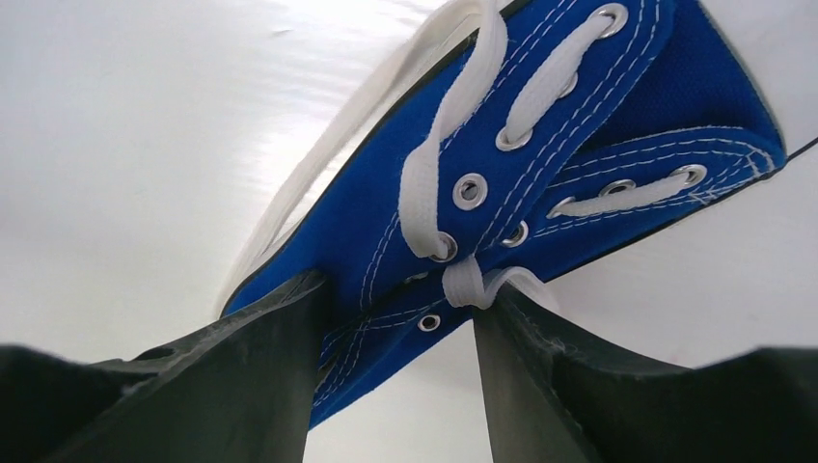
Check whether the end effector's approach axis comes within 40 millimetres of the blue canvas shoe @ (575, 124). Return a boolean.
False
